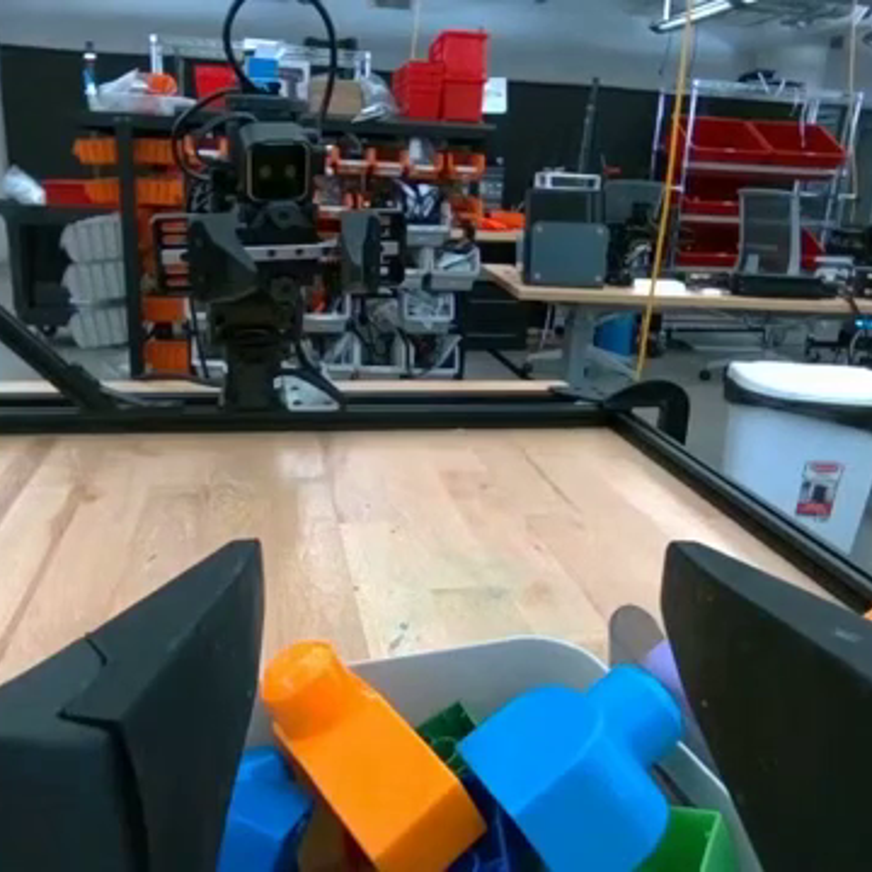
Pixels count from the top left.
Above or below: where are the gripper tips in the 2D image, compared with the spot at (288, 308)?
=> below
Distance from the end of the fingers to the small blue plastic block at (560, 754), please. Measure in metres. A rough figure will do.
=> 0.12 metres
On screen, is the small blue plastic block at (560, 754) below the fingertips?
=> yes
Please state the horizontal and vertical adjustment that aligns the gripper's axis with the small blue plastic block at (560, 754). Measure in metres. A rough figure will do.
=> 0.03 metres to the right, 0.09 metres down
